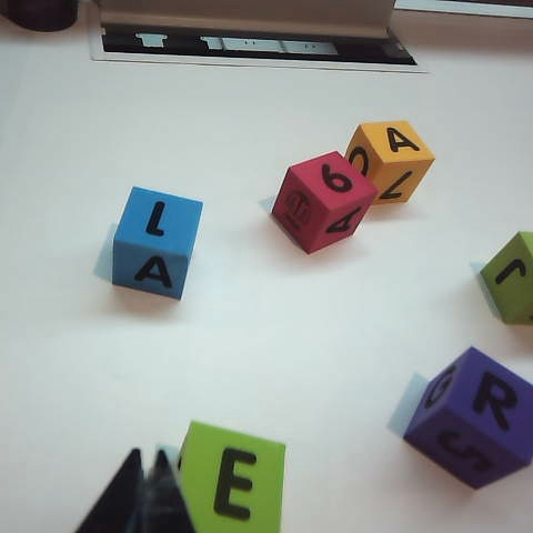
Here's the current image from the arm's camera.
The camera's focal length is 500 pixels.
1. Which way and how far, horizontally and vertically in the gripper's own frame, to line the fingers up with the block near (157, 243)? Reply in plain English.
The sideways and vertical offset from the gripper's axis to the block near (157, 243) is 18 mm to the left and 63 mm down.
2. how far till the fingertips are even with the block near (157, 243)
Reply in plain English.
The along-axis distance from the fingertips to the block near (157, 243) works out to 224 mm.
